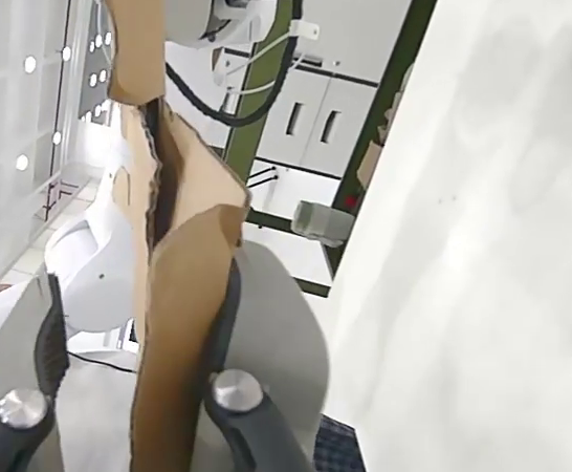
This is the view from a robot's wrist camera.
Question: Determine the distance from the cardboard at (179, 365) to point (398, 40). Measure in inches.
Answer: 47.6 in

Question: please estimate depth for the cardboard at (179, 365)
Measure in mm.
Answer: 94 mm

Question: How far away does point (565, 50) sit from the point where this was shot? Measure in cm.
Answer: 37.0 cm

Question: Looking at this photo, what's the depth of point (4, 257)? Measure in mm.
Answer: 5858 mm

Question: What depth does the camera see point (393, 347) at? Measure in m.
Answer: 0.504 m

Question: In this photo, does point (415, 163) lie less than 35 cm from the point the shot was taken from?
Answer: no

